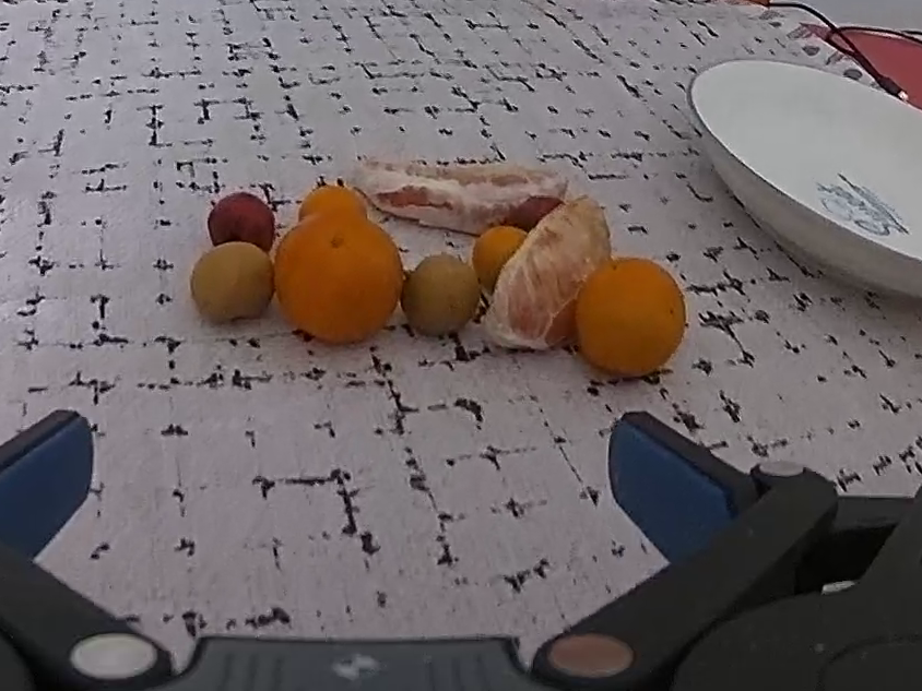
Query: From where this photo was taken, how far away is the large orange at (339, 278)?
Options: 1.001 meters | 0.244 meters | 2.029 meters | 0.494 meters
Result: 0.244 meters
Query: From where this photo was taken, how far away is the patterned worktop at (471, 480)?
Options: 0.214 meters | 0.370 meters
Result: 0.214 meters
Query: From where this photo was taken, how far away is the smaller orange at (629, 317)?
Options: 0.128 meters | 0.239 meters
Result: 0.239 meters
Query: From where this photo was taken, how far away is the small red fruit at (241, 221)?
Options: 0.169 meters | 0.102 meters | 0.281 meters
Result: 0.281 meters
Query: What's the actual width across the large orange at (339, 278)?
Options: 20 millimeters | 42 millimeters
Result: 42 millimeters
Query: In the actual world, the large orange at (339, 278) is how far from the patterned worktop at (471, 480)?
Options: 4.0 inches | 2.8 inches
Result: 2.8 inches
